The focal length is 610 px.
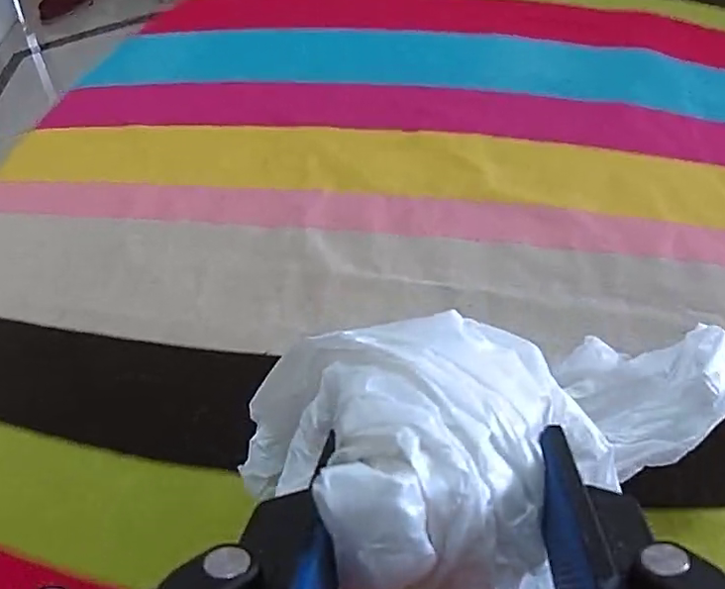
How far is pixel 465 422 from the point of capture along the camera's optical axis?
0.106m

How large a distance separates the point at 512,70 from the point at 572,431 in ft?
0.814

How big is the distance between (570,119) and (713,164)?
75mm

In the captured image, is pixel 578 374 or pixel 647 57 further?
pixel 647 57

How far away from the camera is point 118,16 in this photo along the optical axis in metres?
2.259

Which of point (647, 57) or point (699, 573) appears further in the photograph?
point (647, 57)

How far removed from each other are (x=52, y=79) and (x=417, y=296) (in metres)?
2.263

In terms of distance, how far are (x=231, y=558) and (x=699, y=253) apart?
21.8cm

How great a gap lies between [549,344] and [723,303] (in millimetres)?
76

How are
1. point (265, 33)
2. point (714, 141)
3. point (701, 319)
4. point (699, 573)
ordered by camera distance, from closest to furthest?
point (699, 573) → point (701, 319) → point (714, 141) → point (265, 33)

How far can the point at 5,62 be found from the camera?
2.152 m

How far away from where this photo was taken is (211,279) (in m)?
0.230

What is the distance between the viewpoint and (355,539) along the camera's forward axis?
88 mm

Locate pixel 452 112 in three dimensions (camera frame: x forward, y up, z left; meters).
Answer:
(0.289, 0.090, -0.043)

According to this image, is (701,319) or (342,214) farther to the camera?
(342,214)

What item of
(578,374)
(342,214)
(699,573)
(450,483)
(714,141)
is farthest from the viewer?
(714,141)

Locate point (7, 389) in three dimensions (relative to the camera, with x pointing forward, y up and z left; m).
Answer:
(0.204, -0.035, 0.137)

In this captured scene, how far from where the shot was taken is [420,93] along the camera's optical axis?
0.302 meters

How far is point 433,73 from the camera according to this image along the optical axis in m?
0.314

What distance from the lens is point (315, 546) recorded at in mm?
85

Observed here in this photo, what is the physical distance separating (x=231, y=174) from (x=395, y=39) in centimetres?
14.5

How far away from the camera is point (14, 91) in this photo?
6.420ft

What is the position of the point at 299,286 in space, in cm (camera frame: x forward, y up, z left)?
(22.4, 0.3, 2.3)
